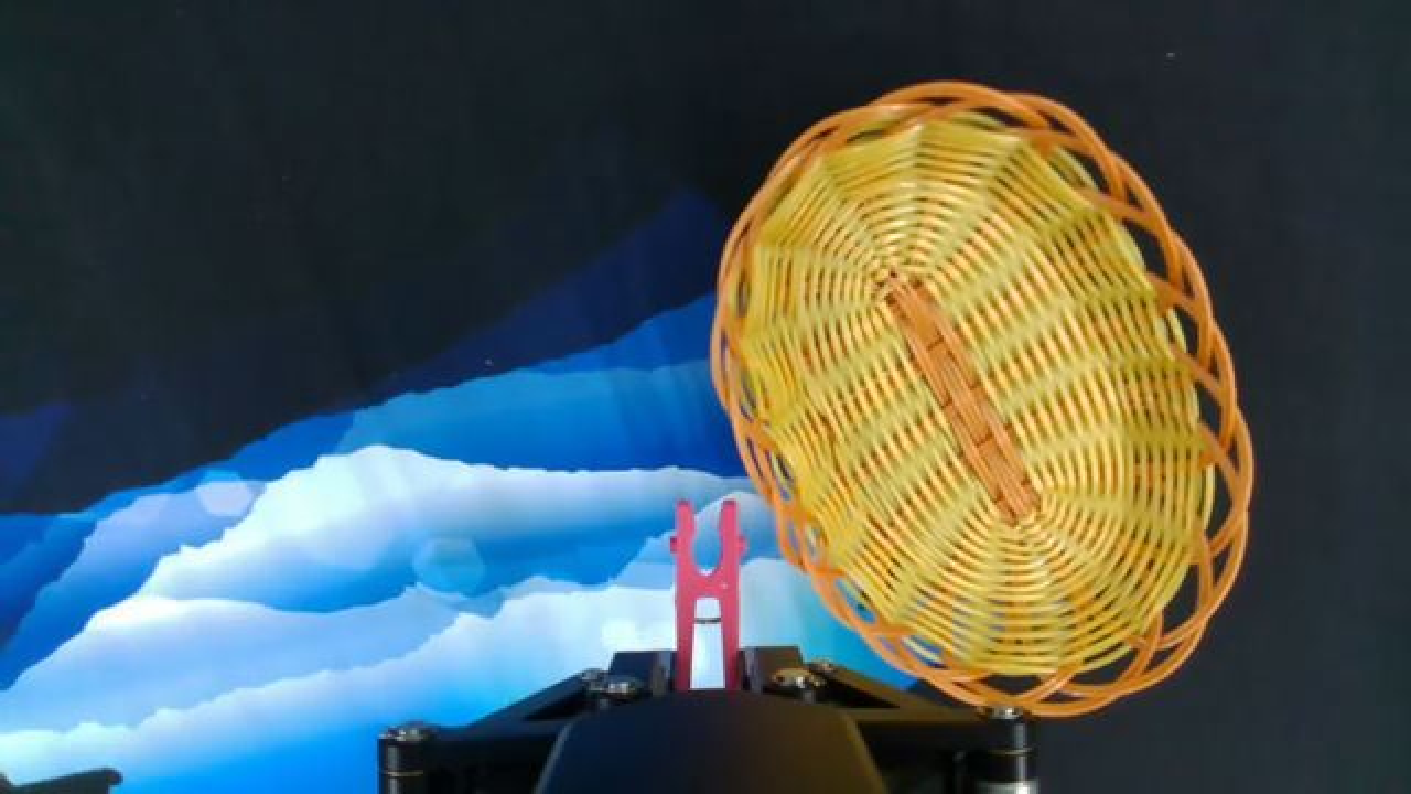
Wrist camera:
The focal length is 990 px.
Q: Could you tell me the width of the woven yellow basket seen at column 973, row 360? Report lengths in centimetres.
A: Approximately 14.6 cm.
